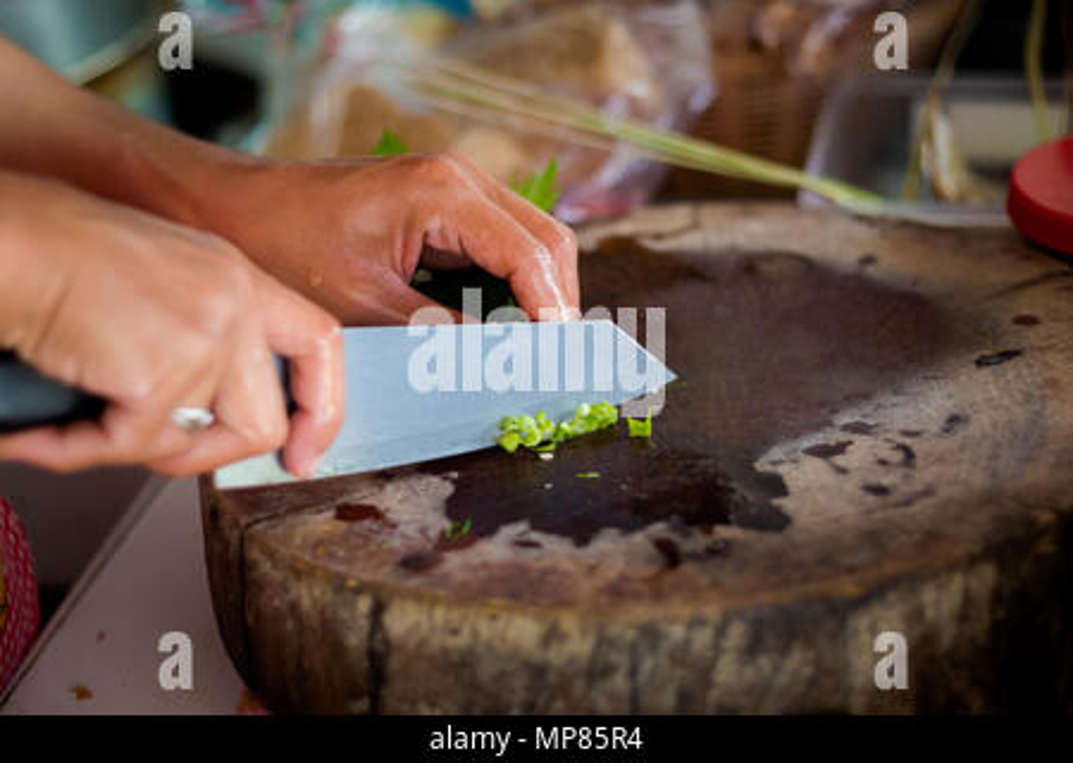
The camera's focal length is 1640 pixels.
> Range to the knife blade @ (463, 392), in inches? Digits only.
22.3
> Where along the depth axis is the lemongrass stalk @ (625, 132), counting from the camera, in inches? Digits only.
38.4
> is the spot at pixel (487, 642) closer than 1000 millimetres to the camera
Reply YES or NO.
YES
